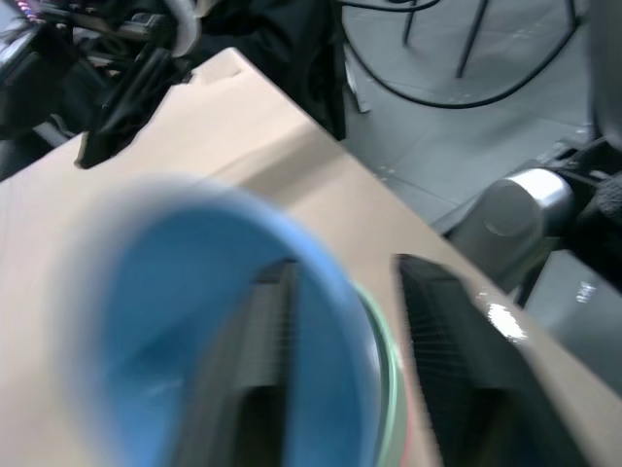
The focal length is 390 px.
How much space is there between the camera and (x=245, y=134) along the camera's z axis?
1.482 feet

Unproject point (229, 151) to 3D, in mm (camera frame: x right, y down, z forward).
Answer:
(-95, -97, 442)

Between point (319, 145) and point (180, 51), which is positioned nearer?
point (180, 51)

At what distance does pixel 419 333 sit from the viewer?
0.083 meters

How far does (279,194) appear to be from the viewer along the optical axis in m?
0.371

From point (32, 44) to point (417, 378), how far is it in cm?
25.8

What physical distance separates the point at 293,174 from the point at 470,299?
0.320 meters

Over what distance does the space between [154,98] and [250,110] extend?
0.860ft

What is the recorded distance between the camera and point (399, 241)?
298mm

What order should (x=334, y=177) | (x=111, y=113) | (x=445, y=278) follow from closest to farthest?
(x=445, y=278)
(x=111, y=113)
(x=334, y=177)

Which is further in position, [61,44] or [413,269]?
[61,44]

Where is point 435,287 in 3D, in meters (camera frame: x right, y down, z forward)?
(0.025, 0.011, 0.078)

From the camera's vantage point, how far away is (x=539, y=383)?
6.3 centimetres

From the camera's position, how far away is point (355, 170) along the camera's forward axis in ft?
1.179

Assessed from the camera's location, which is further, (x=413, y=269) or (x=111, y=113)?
(x=111, y=113)

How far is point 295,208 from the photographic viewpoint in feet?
1.156

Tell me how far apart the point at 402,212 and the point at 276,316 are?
0.849ft

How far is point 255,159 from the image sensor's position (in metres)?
0.418

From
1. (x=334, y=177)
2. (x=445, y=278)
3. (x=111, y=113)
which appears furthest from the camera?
(x=334, y=177)

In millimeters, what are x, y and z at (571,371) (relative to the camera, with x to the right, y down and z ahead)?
(147, 77, 214)

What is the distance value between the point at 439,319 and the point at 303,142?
0.358 m

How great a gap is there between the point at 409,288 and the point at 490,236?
41.9cm

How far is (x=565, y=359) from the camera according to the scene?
0.717ft
